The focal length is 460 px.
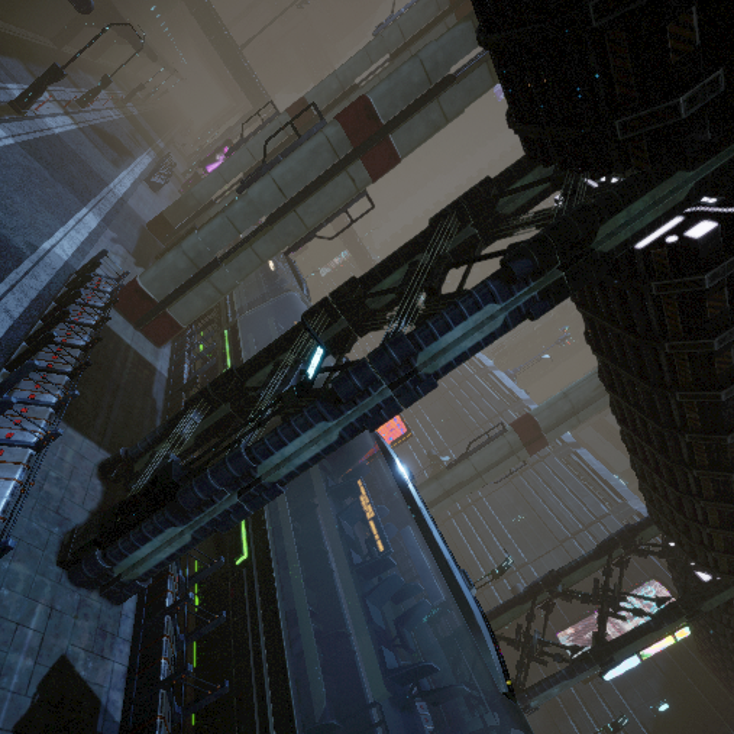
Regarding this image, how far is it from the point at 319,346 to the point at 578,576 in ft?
49.9

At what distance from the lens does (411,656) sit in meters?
8.86

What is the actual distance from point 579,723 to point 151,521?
2713cm

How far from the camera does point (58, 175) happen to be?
17.4 meters

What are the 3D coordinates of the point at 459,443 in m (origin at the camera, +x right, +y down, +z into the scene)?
(7.82, 6.73, 40.53)

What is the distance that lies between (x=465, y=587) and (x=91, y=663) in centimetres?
607

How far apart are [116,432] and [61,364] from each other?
6.95 ft

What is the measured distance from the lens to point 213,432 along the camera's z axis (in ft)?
31.2

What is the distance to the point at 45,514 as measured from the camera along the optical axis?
24.5ft

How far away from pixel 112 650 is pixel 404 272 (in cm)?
824

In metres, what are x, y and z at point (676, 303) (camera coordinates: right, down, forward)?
(4.84, -0.98, 7.76)

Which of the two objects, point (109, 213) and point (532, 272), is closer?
point (532, 272)

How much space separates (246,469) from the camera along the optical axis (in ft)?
22.8

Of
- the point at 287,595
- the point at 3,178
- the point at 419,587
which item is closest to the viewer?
the point at 419,587

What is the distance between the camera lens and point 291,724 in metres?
6.61

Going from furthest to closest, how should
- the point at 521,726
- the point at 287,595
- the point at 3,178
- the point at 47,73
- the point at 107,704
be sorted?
the point at 521,726
the point at 47,73
the point at 3,178
the point at 287,595
the point at 107,704

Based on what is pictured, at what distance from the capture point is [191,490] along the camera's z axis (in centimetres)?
692

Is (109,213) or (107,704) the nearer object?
(107,704)

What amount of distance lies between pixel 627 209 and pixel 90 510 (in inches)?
405

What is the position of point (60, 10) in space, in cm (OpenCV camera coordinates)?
(-1964, -2261, 2893)

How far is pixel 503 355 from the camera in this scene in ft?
227

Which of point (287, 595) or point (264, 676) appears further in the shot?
point (287, 595)

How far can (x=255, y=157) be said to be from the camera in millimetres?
23168
